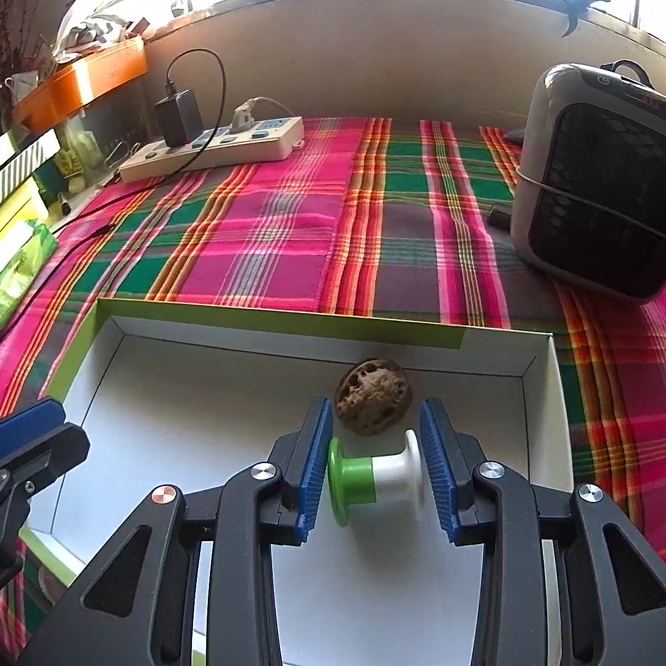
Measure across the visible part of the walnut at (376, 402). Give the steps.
Real size ≈ 2.8 cm
Edges: (351, 369), (394, 425)
Size in the image = √((394 − 351)² + (425 − 369)²) = 71 px
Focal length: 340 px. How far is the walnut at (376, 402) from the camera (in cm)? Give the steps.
Depth = focal length × real size / size in the image = 340 × 2.8 / 71 = 13.4 cm
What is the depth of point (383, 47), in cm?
34.5
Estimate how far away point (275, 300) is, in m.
0.185
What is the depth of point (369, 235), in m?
0.219
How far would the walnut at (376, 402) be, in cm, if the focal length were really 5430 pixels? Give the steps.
Depth = focal length × real size / size in the image = 5430 × 2.8 / 71 = 214.1 cm
